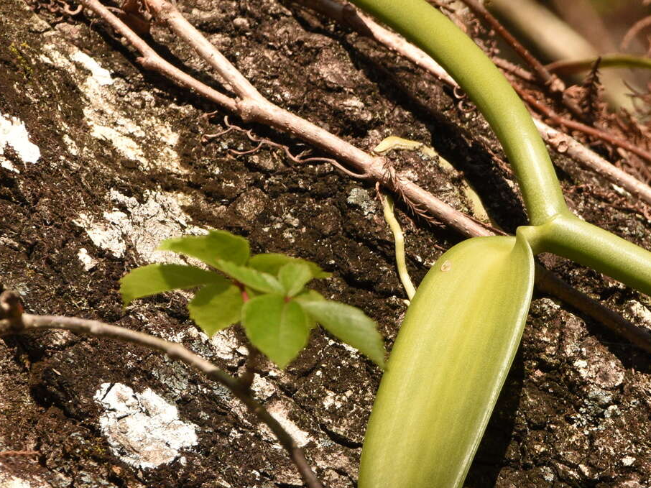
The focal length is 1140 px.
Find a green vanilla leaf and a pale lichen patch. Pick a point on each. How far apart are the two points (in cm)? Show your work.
Green vanilla leaf: pixel (438, 398), depth ≈ 38.8 cm
Pale lichen patch: pixel (143, 426), depth ≈ 39.8 cm
Difference in the image plane ≈ 10.4 cm
Depth difference = 39.8 − 38.8 = 1.0 cm
Distance = √(difference in the image plane² + depth difference²) = √(10.4² + 1.0²) = 10.4 cm
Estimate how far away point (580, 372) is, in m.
0.441
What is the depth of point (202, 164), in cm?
46.1
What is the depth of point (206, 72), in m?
0.482
